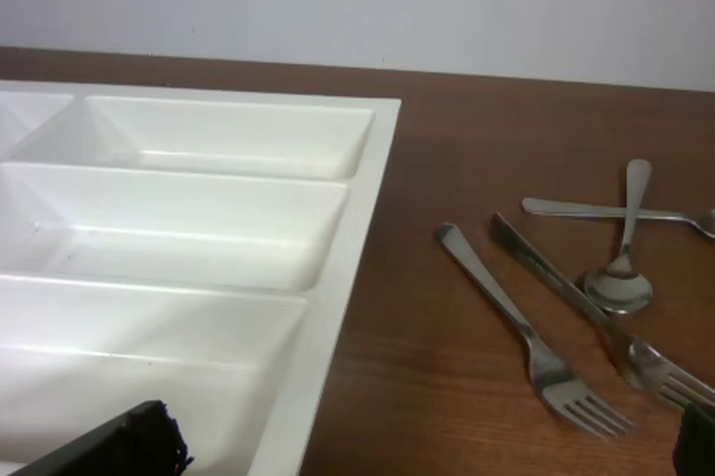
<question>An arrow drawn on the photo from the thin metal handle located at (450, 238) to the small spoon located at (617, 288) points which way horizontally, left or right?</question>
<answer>right</answer>
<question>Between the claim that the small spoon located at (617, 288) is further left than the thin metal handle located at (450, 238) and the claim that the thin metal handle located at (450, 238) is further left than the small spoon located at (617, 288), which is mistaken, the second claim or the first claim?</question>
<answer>the first claim</answer>
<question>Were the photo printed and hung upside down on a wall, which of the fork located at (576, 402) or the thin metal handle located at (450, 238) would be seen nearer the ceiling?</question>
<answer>the fork</answer>
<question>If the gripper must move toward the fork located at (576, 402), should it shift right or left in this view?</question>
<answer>right</answer>
